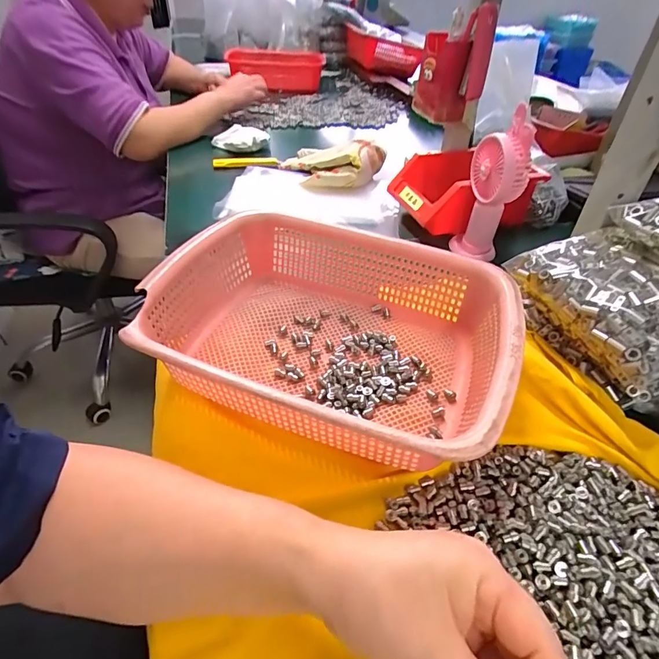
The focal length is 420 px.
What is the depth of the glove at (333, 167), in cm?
69.2
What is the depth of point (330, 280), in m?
0.332
